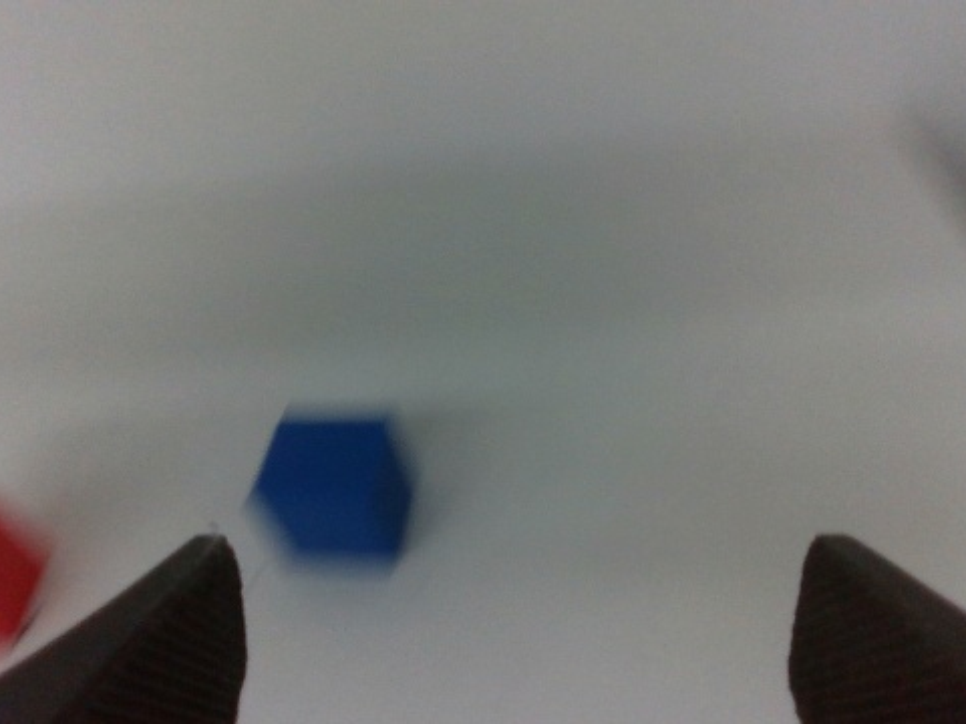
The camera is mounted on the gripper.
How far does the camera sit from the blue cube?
36.0 centimetres

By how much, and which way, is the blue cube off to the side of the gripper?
6.0 centimetres left

